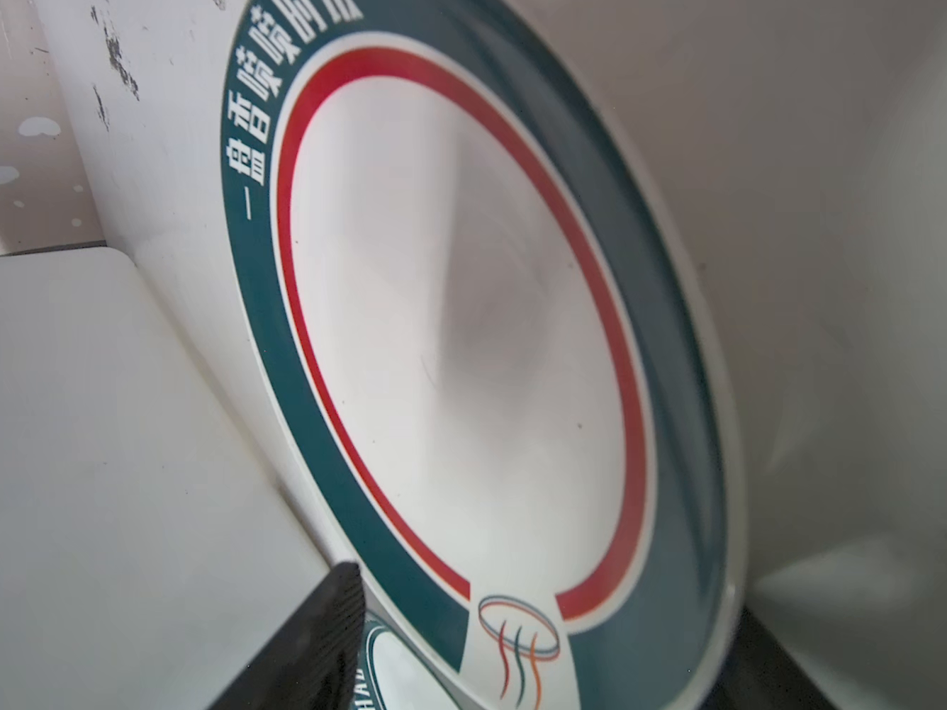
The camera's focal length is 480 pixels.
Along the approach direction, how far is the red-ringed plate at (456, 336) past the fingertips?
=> about 0.036 m
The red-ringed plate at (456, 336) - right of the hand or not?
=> no
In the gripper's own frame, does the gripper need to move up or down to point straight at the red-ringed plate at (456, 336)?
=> up
